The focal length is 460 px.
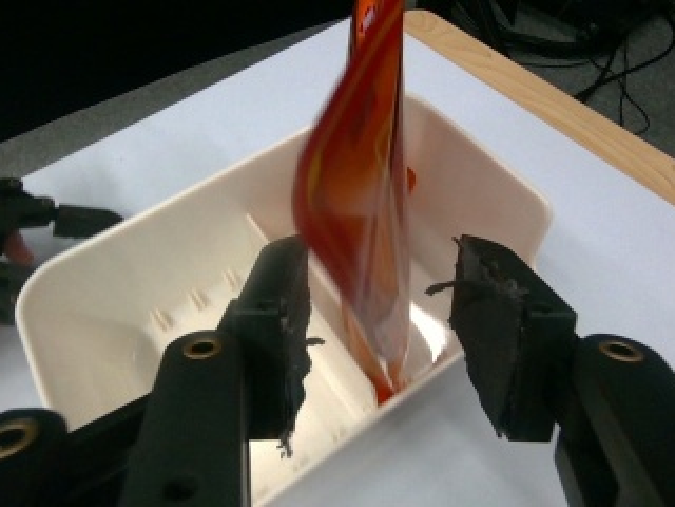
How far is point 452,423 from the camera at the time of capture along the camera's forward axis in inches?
10.13

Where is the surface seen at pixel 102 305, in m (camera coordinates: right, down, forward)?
(-0.130, 0.029, 0.252)

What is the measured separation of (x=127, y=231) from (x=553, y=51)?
1517mm

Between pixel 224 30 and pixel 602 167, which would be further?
pixel 224 30

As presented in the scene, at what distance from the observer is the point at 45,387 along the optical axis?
0.188 meters

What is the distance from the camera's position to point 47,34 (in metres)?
0.993

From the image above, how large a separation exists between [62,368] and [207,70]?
4.628ft

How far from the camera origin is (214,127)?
1.300 feet

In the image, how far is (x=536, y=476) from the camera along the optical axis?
9.51 inches

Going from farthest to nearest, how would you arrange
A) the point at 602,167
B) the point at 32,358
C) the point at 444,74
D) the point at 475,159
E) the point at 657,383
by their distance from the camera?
the point at 444,74 → the point at 602,167 → the point at 475,159 → the point at 32,358 → the point at 657,383

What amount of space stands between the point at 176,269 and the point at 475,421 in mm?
193

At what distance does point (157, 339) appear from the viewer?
11.33 inches

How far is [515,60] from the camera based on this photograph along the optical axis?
1401 mm

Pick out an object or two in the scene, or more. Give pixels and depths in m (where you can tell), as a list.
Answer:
- tray (104, 286): 0.245 m
- packet (361, 201)

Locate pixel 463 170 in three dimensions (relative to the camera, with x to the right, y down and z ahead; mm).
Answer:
(72, -48, 263)

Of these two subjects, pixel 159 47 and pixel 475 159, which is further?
pixel 159 47

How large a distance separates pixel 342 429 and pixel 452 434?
0.061 m

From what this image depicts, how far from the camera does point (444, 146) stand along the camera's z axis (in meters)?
0.268
